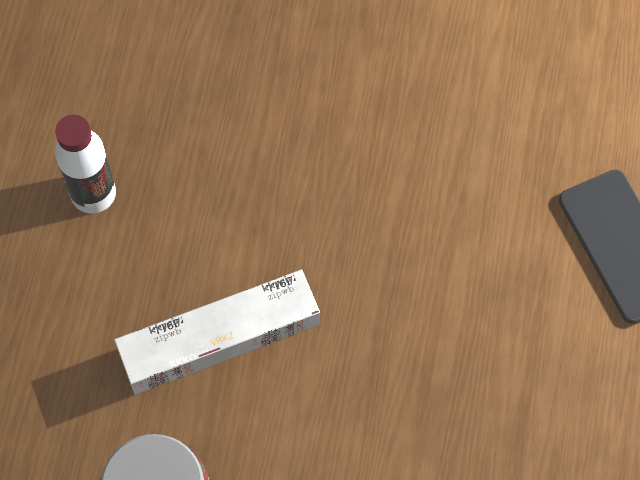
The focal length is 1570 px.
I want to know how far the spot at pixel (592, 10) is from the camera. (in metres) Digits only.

1.56

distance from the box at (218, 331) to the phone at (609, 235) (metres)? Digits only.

0.38

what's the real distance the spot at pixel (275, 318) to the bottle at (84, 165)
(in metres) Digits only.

0.22

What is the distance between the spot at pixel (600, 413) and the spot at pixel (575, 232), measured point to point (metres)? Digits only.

0.17

